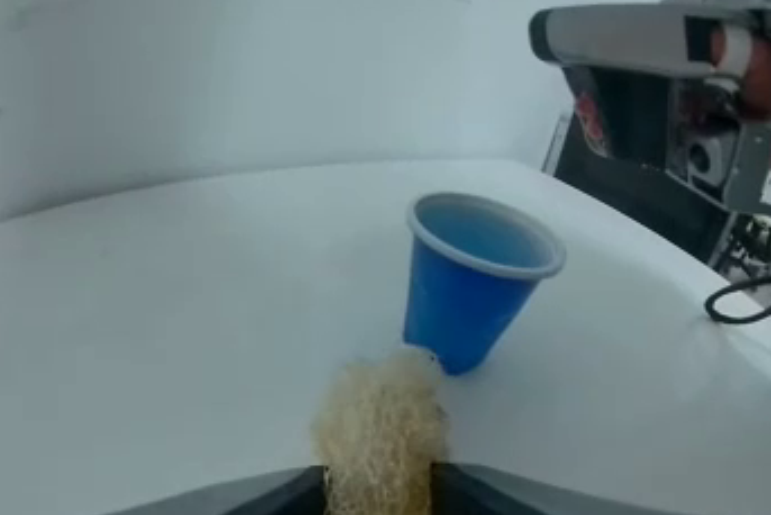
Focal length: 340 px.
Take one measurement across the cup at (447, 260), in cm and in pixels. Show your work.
Real span ≈ 6.1 cm
Edges: (410, 230), (514, 316)
Span in pixels = √((514 − 410)² + (316 − 230)²) = 135 px
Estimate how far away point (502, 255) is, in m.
0.17
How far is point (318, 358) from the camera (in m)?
0.18
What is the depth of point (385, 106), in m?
0.43
